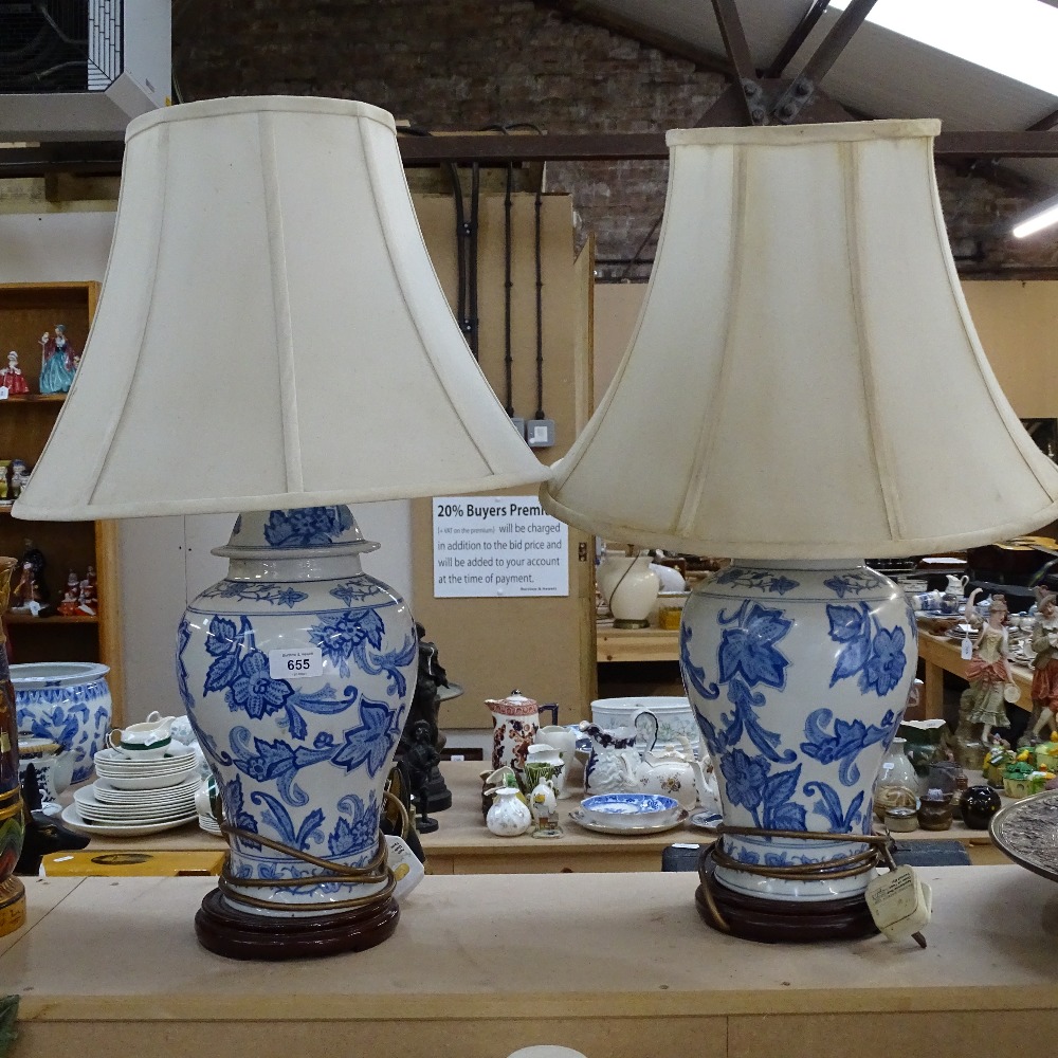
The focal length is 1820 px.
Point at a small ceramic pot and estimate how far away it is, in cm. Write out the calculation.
Position in the image: (65, 707)
Edges: (33, 663), (97, 751)
Apparent size = √((97 - 33)² + (751 - 663)²) = 109 px
Physical size ≈ 18.0 cm
Depth = focal length · physical size / apparent size = 1820 · 18.0 / 109 = 300.6 cm
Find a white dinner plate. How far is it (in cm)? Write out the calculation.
Position in the image: (120, 831)
Edges: (62, 821), (190, 821)
Apparent size = 190 - 62 = 128 px
Physical size ≈ 19.3 cm
Depth = focal length · physical size / apparent size = 1820 · 19.3 / 128 = 274.4 cm
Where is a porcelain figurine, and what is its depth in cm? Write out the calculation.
Position in the image: (988, 669)
Edges: (985, 743), (993, 595)
Apparent size = √((993 - 985)² + (743 - 595)²) = 148 px
Physical size ≈ 25.8 cm
Depth = focal length · physical size / apparent size = 1820 · 25.8 / 148 = 317.3 cm
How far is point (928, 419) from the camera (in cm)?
175.1
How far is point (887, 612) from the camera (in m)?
1.805
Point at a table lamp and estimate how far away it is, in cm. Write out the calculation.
Position in the image: (279, 434)
Edges: (254, 104), (311, 954)
Apparent size = √((311 - 254)² + (954 - 104)²) = 852 px
Physical size ≈ 82.7 cm
Depth = focal length · physical size / apparent size = 1820 · 82.7 / 852 = 176.7 cm
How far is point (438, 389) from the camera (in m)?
1.759
